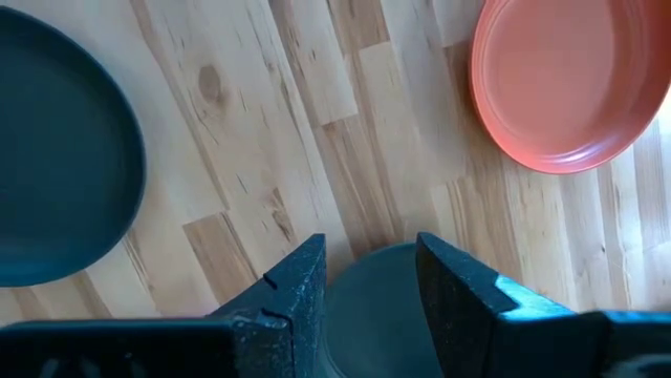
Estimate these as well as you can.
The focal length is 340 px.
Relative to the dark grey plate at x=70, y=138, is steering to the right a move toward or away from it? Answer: Away from.
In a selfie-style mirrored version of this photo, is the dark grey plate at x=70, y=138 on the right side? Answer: Yes.
